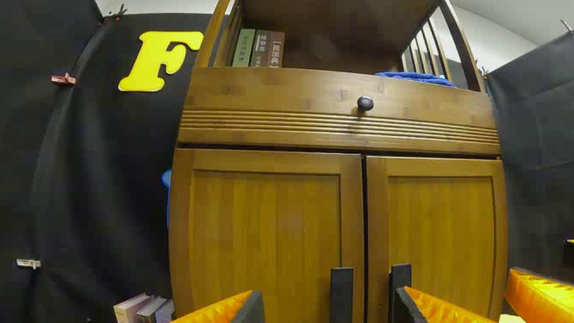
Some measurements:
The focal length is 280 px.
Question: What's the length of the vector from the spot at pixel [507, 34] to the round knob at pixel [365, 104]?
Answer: 254.9 cm

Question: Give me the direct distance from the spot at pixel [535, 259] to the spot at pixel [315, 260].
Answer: About 110.5 cm apart.

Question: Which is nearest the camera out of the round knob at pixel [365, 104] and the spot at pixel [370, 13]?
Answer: It looks like the round knob at pixel [365, 104] is nearer.

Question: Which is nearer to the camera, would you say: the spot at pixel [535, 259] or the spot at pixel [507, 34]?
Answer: The closer one is the spot at pixel [535, 259].

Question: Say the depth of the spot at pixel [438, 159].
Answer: Its depth is about 39.7 cm.

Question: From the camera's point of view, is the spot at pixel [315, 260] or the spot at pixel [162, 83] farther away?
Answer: That would be the spot at pixel [162, 83].

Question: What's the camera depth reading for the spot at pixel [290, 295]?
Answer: Around 34.6 cm.

